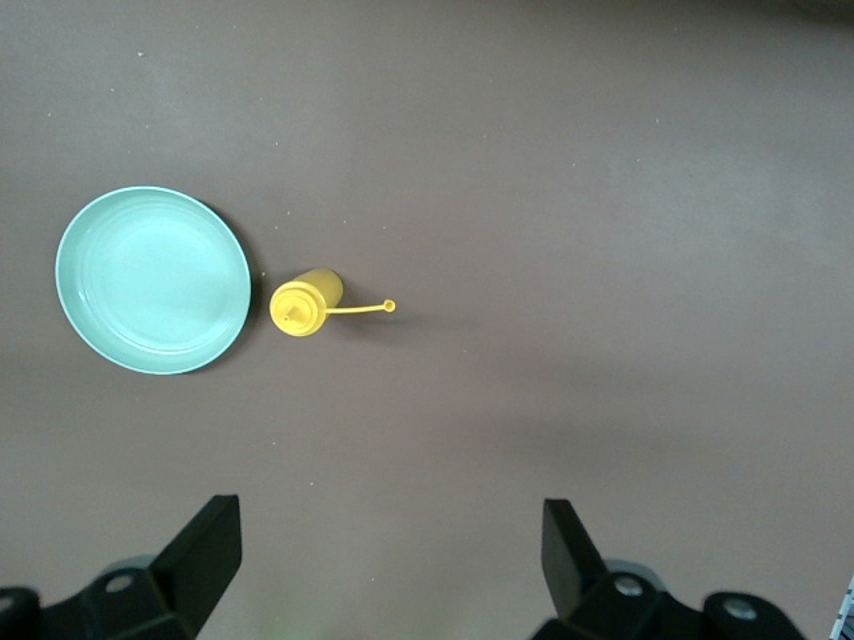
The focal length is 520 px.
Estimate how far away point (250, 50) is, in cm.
51.9
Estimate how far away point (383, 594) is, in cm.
65.4
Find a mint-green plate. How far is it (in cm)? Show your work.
Pixel: (152, 270)
Edges: (56, 280), (250, 280)
Size in pixels = 250 − 56 = 194 px
True size ≈ 19.7 cm
Depth = focal length × true size ÷ size in pixels = 520 × 19.7 ÷ 194 = 52.8 cm
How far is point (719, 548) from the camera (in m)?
0.67
